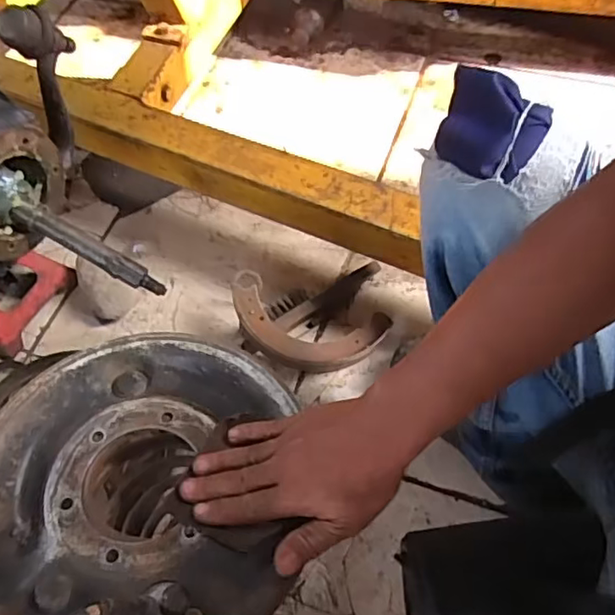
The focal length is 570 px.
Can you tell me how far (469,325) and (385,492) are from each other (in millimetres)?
123

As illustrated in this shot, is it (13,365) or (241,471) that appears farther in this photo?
(13,365)

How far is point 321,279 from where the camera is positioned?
0.90 meters

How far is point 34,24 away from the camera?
0.57 metres

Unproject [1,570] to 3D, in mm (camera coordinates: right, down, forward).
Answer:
(-217, 187, 397)

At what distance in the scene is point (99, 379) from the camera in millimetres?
501

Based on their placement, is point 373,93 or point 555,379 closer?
point 555,379

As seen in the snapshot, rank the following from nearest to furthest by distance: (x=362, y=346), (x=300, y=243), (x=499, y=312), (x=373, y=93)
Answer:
(x=499, y=312)
(x=362, y=346)
(x=300, y=243)
(x=373, y=93)

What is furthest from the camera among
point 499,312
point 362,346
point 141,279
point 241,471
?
point 362,346

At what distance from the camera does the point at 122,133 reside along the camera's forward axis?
2.781 ft

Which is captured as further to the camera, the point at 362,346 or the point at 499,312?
the point at 362,346

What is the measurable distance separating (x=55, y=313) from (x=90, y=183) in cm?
27.7

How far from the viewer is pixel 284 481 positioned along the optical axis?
39.6 centimetres

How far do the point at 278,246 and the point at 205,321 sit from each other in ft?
0.59

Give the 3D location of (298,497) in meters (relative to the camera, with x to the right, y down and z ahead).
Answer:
(-0.006, 0.131, 0.386)

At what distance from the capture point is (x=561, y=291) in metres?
0.35

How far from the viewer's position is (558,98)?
1.06 meters

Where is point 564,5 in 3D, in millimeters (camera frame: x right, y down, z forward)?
(444, -520, 1014)

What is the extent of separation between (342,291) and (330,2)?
2.172 ft

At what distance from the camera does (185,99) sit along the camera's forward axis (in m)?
1.12

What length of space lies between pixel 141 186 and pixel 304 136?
0.34m

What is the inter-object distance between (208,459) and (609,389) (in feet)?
1.00

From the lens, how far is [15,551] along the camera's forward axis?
413mm
